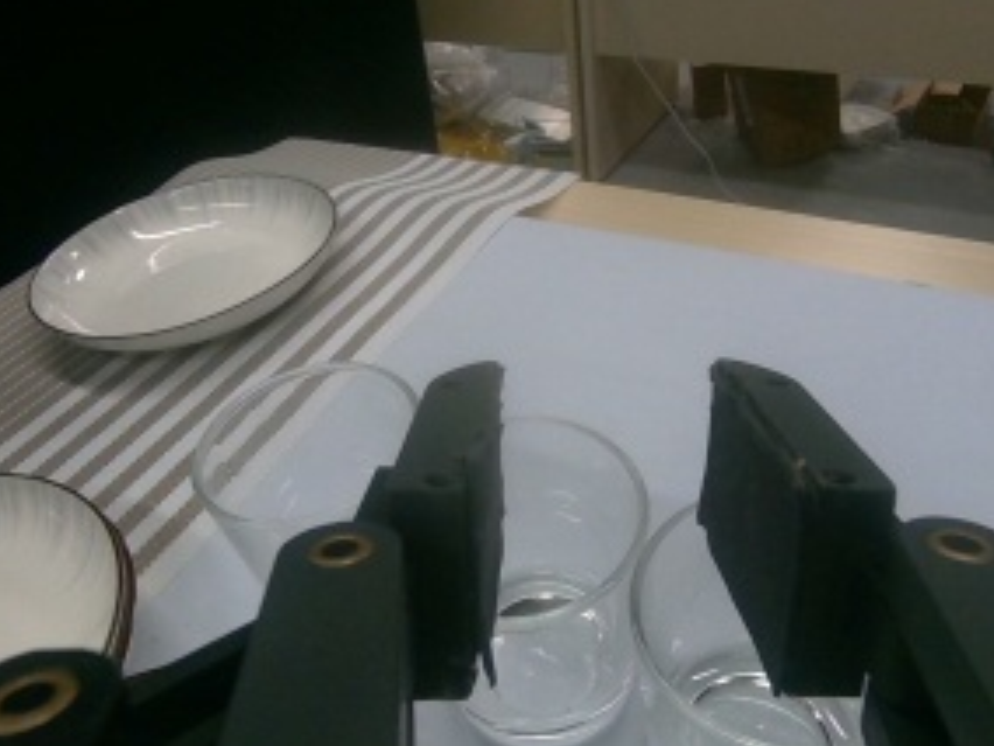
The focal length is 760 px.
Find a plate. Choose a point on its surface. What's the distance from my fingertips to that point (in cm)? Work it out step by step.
Where the fingertips would meet: at (599, 417), depth ≈ 11.2 cm
Plate: at (197, 257), depth ≈ 51.1 cm
Ahead = object depth - fingertip depth = 51.1 - 11.2 = 39.9 cm
Right of the fingertips ≈ -23.9 cm
Down from the fingertips ≈ -8.4 cm
Straight-line distance = √(ahead² + right² + down²) = √(39.9² + (-23.9)² + (-8.4)²) = 47.3 cm
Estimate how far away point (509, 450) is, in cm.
24.2
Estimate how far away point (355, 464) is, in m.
0.290
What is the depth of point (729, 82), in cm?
201.7
